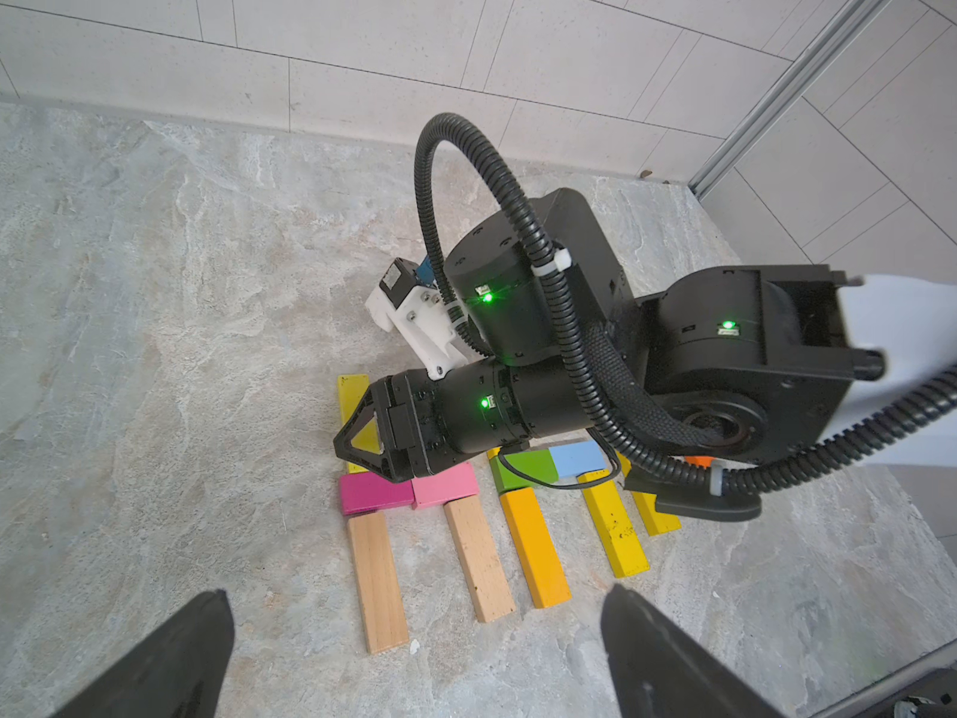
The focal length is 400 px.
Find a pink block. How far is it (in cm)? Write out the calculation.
Pixel: (453, 484)
Endpoints: (414, 495), (475, 476)
Span in the image = √((475 - 414)² + (495 - 476)²) = 64 px
Real span ≈ 5.8 cm
Distance = focal length · real span / span in the image = 400 · 5.8 / 64 = 36.2 cm
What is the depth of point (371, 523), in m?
0.317
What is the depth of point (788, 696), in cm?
35.1
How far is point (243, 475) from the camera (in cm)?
31.6
